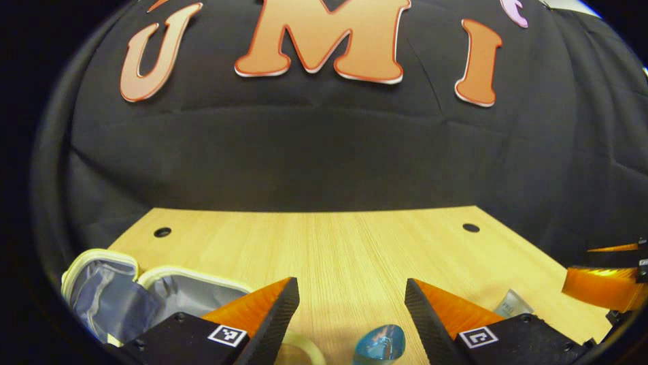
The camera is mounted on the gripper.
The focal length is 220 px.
Of pixel (x=197, y=69) and pixel (x=188, y=176), the camera is closer to pixel (x=197, y=69).
Of pixel (x=255, y=136) and pixel (x=445, y=210), the camera is closer to pixel (x=255, y=136).
Of pixel (x=353, y=175) and pixel (x=255, y=311), the camera is closer to pixel (x=255, y=311).
Pixel (x=466, y=116) appears at a camera distance of 46.4 cm.
A straight line from pixel (x=445, y=210) to pixel (x=353, y=175) would be 33.1 cm long.
A string stretched from pixel (x=466, y=116) to pixel (x=188, y=176) would measure 78.0 cm.
The straight-line distance between pixel (x=197, y=69) and pixel (x=255, y=136) is 25.7 cm.
